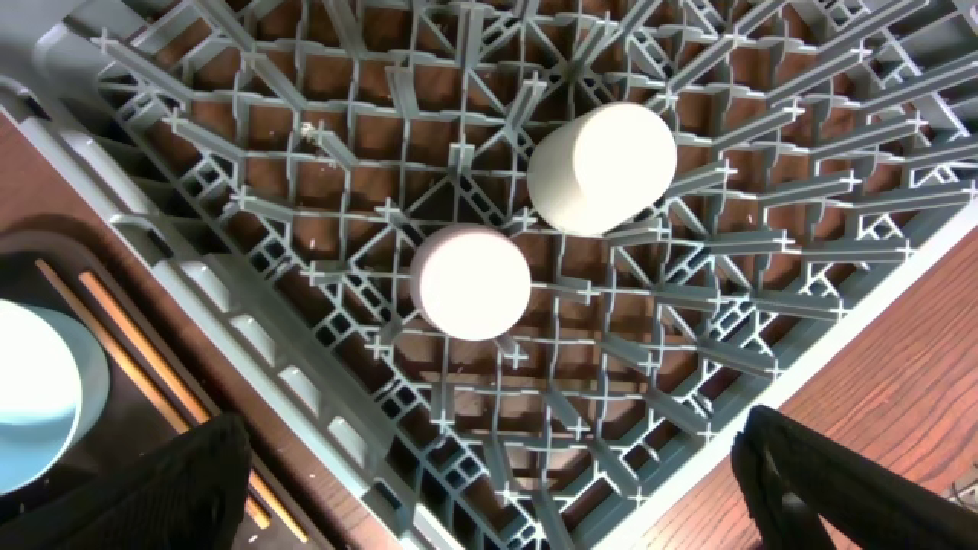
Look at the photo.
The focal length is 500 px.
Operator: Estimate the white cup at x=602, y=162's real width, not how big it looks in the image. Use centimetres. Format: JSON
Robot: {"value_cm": 6.0}
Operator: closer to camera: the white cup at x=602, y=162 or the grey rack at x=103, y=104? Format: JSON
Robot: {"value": "white cup"}
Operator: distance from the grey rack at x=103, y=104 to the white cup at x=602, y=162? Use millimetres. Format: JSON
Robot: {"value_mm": 323}
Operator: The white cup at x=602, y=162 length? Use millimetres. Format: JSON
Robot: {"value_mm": 91}
